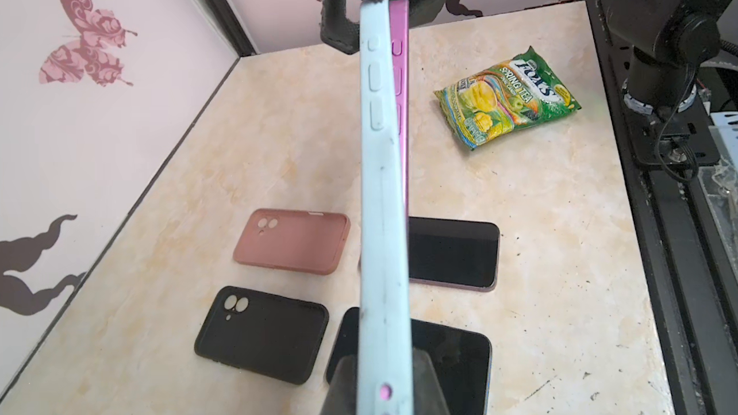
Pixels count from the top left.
Would you say the slim pink phone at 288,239 is narrower than 5.5 centimeters?
no
To move the slim pink phone at 288,239 onto the spot where the green snack packet at 510,98 is, which way and how far in camera left/right, up/down and forward/back? Round it.
right 28 centimeters / up 17 centimeters / forward 0 centimeters
